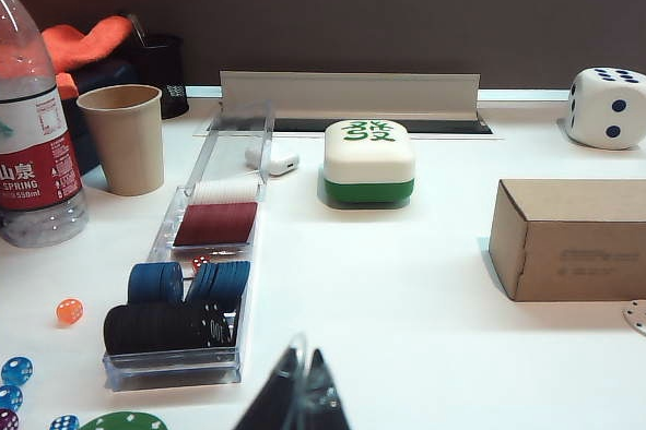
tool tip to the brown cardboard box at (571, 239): 29 cm
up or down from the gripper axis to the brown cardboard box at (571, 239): down
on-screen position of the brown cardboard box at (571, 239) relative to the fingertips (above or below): above
